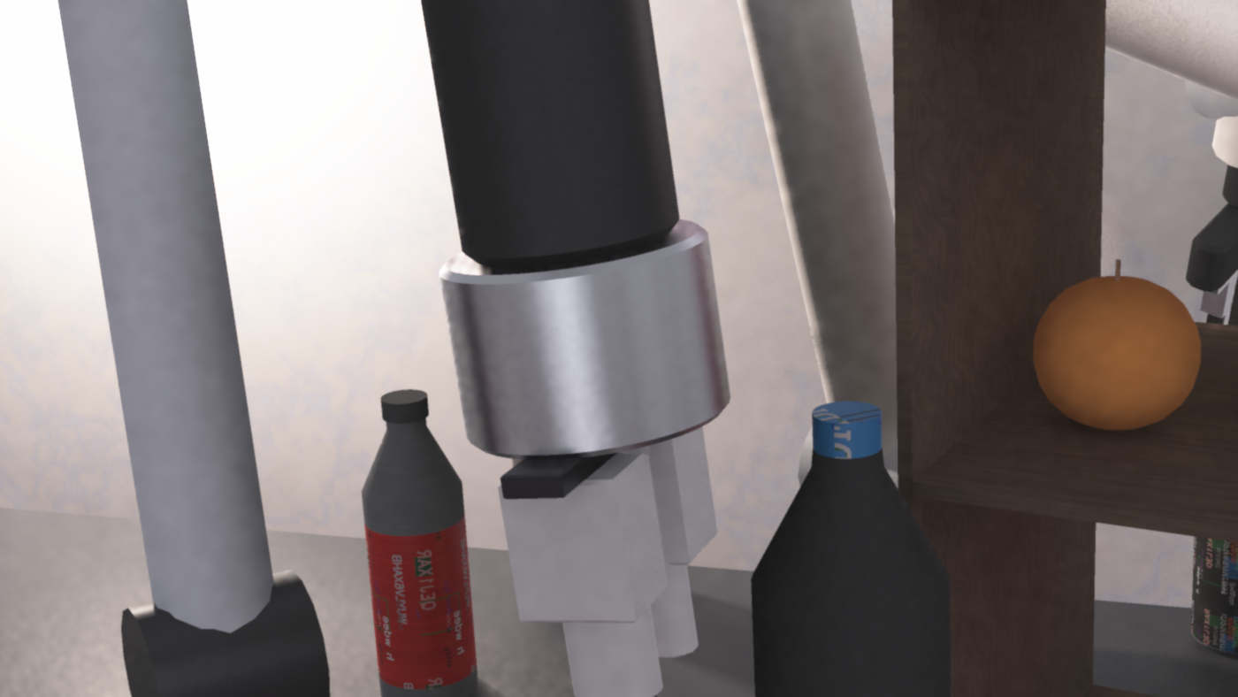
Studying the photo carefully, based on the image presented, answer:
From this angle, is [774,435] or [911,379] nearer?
[911,379]

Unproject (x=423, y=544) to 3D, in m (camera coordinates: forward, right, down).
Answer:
(1.244, -0.125, 0.125)

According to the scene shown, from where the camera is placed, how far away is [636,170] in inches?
18.30

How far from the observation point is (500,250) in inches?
18.38

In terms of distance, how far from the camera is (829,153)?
118.1 centimetres

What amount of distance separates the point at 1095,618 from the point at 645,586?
942 mm

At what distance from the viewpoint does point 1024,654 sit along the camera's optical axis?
1109 millimetres

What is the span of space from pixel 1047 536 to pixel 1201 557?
21.4 centimetres

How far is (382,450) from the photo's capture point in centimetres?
124.9

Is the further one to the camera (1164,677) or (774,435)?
(774,435)

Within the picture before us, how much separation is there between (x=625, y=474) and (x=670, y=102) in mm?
1252

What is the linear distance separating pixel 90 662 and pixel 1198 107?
2.897ft

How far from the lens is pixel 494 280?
0.463 meters

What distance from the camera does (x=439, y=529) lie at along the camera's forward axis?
1.247m

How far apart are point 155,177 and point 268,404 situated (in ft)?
3.468

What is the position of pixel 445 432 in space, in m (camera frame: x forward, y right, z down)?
(1.869, -0.166, 0.080)

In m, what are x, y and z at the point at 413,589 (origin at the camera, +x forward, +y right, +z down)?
(1.252, -0.132, 0.154)

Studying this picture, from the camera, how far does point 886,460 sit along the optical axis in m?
1.269

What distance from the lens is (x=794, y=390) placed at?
5.711 feet

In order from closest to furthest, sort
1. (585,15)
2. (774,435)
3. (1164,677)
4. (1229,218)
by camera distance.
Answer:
(585,15) → (1164,677) → (1229,218) → (774,435)

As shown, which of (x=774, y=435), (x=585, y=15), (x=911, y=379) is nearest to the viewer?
(x=585, y=15)

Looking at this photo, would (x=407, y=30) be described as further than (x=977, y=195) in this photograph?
Yes

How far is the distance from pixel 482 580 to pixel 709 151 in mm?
452
